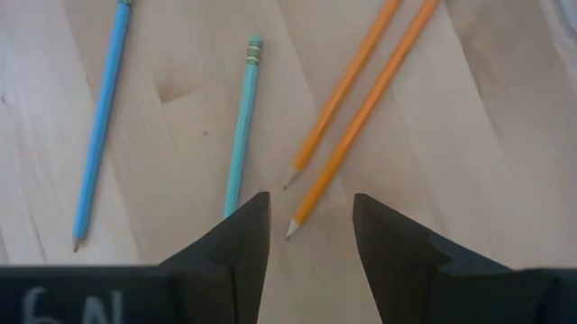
Give me the side offset to the blue pencil at 117,37, measured from the fingertips. Measure in meters. -> With respect to the gripper tips, the lateral displacement of the blue pencil at 117,37 is 0.123 m to the left.
You're trying to reach the orange pencil at 355,127. Move left or right? -> Compared with the jaws, the orange pencil at 355,127 is off to the right.
Is the orange pencil at 355,127 beyond where the jaws end up after a 0.099 m advance along their pointing direction? -> no
please estimate depth for the blue pencil at 117,37
Measure in meters. -> The depth of the blue pencil at 117,37 is 0.192 m.
